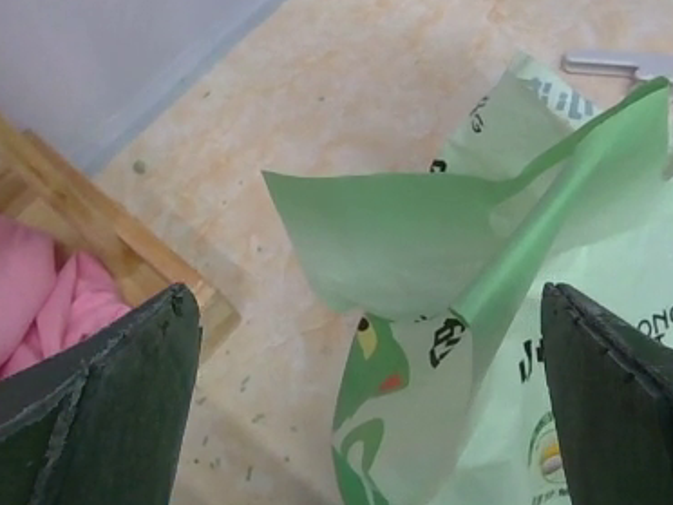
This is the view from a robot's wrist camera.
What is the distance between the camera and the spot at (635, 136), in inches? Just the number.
7.7

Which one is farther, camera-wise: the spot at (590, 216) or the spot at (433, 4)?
spot at (433, 4)

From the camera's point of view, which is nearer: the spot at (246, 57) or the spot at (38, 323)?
spot at (38, 323)

